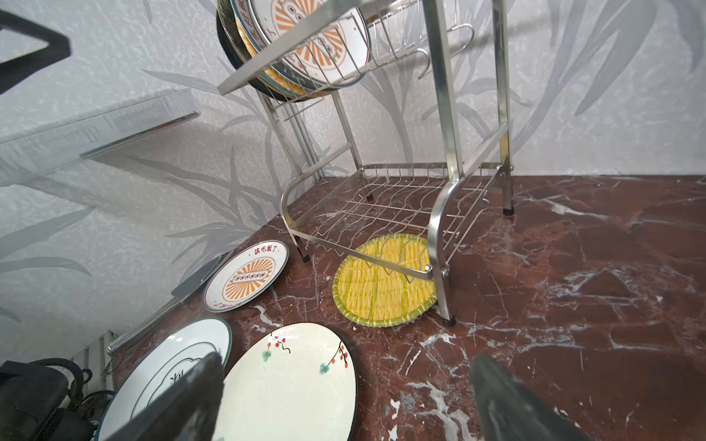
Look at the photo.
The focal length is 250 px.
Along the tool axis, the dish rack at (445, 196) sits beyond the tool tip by 181 mm.
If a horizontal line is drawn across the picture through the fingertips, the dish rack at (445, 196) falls above it.
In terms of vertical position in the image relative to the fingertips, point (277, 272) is further up.
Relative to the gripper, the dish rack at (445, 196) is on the right.
